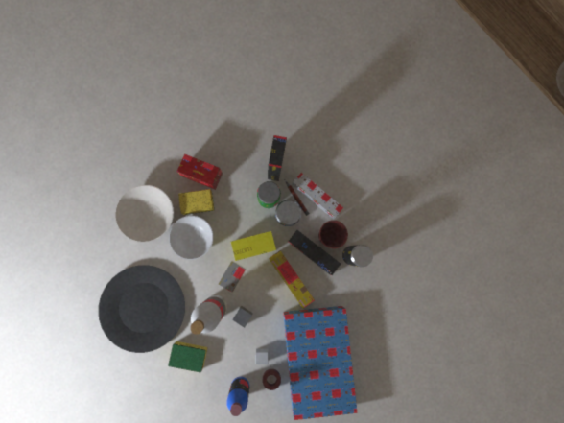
Of the two, the point at [182, 345] and the point at [256, 24], which one is farther back? Reply in plain English. Answer: The point at [256, 24], it's more distant.
In terms of distance to the camera, which is greater: the plate at pixel [141, 309] or the point at [205, 318]? Reply in plain English. Answer: The more distant is the plate at pixel [141, 309].
what is distance between the plate at pixel [141, 309] and the jar at pixel [269, 195]
Answer in inches. Reply in plain English. Answer: That's roughly 21.4 in.
